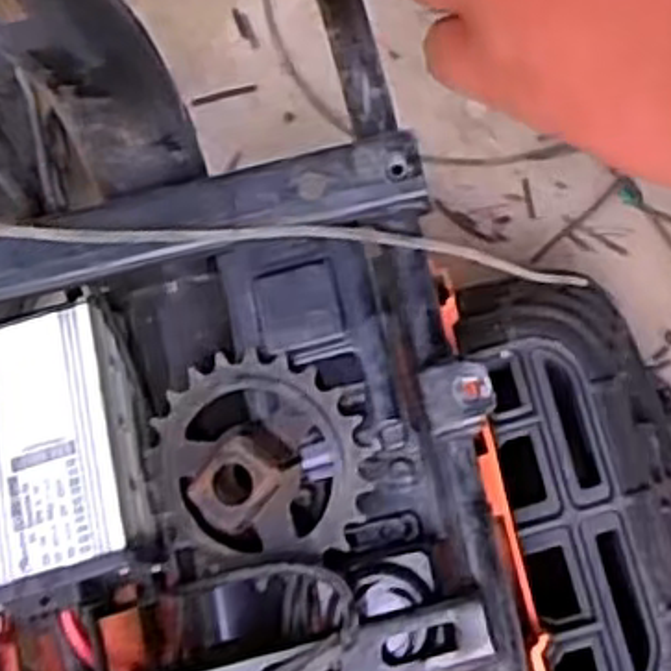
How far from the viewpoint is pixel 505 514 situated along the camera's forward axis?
45.8 cm

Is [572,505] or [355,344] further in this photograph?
[572,505]

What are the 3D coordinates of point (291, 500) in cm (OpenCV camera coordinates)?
(-1.6, 6.1, 42.1)

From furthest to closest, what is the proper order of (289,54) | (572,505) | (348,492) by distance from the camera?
(289,54) → (572,505) → (348,492)

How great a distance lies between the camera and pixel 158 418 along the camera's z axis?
43.0cm

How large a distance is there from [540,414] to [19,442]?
217 millimetres

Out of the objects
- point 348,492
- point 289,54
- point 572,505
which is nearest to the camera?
point 348,492

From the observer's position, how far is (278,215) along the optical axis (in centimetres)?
41.9

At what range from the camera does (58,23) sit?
0.356m

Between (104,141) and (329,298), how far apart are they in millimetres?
110

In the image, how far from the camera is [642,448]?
0.499 meters

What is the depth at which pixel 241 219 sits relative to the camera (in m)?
0.420

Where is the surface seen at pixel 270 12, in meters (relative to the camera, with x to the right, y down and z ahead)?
(-0.046, -0.227, 0.737)

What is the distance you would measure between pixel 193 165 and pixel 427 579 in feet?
0.623

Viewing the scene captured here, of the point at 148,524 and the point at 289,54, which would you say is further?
the point at 289,54

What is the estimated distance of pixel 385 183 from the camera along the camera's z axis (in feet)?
1.359

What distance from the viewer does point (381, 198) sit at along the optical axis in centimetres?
41.5

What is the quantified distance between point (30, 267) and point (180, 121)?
81 millimetres

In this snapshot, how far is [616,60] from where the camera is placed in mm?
172

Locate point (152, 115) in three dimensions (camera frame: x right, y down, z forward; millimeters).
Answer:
(-72, -88, 429)

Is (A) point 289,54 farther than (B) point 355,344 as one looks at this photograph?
Yes

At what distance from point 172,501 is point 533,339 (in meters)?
0.172
